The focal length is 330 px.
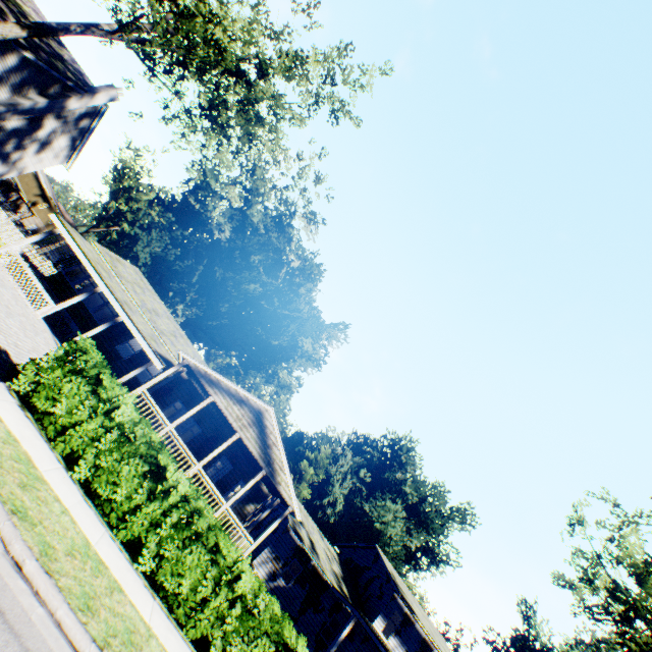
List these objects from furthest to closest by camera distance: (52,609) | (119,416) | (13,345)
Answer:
(13,345)
(119,416)
(52,609)

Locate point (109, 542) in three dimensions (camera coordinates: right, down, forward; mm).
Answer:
(-4472, 4472, 6734)

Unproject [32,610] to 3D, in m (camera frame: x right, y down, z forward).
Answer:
(-3.49, 3.38, 3.87)

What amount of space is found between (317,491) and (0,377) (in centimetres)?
4701

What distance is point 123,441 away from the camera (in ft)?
25.7

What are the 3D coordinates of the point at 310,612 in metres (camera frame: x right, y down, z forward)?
(-1.14, 20.69, 23.52)

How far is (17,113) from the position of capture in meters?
22.4

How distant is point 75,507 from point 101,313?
28090mm

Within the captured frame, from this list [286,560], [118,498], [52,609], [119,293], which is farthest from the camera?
[286,560]

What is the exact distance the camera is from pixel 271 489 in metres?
20.7

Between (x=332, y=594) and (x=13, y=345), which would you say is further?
(x=332, y=594)

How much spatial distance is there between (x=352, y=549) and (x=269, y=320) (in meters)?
35.6

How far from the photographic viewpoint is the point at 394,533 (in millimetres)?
40375

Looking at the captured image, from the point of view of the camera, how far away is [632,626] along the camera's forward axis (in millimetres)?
20281

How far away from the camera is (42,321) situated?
56.1 ft

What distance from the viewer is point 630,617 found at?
18016 millimetres

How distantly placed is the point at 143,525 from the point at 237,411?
1049 centimetres

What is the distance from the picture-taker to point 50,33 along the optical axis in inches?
572

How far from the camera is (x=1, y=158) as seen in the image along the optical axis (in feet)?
81.6

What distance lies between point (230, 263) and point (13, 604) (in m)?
52.0

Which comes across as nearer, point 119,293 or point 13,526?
point 13,526

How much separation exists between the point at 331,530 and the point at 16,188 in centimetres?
7206

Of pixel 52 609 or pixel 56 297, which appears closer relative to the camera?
pixel 52 609
